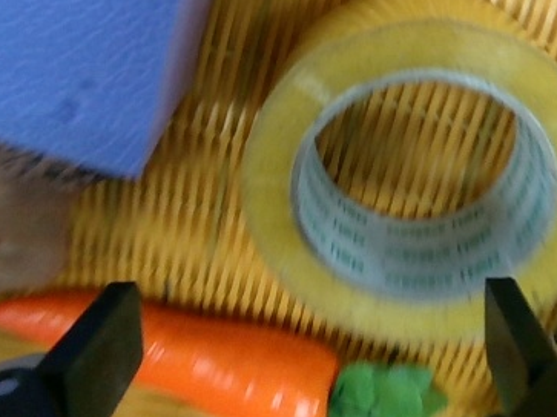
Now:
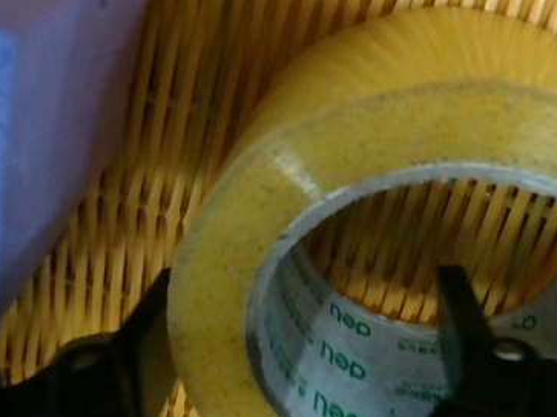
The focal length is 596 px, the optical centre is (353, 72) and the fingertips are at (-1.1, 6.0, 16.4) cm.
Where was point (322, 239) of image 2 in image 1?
[334, 151]
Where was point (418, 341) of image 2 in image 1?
[401, 228]
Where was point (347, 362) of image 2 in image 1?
[351, 234]
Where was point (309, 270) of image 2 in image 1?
[324, 174]
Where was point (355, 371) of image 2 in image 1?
[357, 239]
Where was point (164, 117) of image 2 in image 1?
[222, 64]
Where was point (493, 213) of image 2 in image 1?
[453, 135]
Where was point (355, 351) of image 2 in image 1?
[356, 229]
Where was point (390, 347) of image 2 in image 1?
[381, 230]
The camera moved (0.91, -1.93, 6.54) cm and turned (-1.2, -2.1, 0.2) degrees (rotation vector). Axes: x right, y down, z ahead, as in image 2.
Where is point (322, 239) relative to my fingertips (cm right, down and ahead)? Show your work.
Match in image 1: (334, 151)
Lens distortion: small
Without the rotation = (334, 151) rotated by (1.2, 2.1, -0.2) degrees = (356, 138)
Disparity in y = 138 - 239 = -101 px
Pixels from centre = 138 - 72 = 66 px
Depth = (focal length × move down - pixels from centre × move ahead) / disparity = (596 × (-1.93) - 66 × 6.54) / (-101) = (-1150.28 - 431.64) / (-101) = -1581.92 / (-101) = 15.7 cm
Right of the camera = (x - centre x) × depth / focal length = (322 - 353) × 15.7 / 596 = -0.8 cm
Down from the camera = (y - centre y) × depth / focal length = (239 - 72) × 15.7 / 596 = 4.4 cm
Offset = (right, down, depth) - fingertips = (-0.8, 4.4, 15.7) - (-1.1, 6.0, 16.4) = (0.3, -1.6, -0.7) cm
Is that point where the fingertips would close? maybe
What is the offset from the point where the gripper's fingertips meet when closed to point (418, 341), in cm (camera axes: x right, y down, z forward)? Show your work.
Match in image 1: (401, 228)
Lens distortion: small
Without the rotation = (401, 228) rotated by (1.2, 2.1, -0.2) degrees = (423, 215)
Disparity in y = 215 - 341 = -126 px
Pixels from centre = 215 - 72 = 143 px
Depth = (focal length × move down - pixels from centre × move ahead) / disparity = (596 × (-1.93) - 143 × 6.54) / (-126) = (-1150.28 - 935.22) / (-126) = -2085.5 / (-126) = 16.6 cm
Right of the camera = (x - centre x) × depth / focal length = (418 - 353) × 16.6 / 596 = 1.8 cm
Down from the camera = (y - centre y) × depth / focal length = (341 - 72) × 16.6 / 596 = 7.5 cm
Offset = (right, down, depth) - fingertips = (1.8, 7.5, 16.6) - (-1.1, 6.0, 16.4) = (2.9, 1.5, 0.2) cm
Is that point where the fingertips would close? maybe
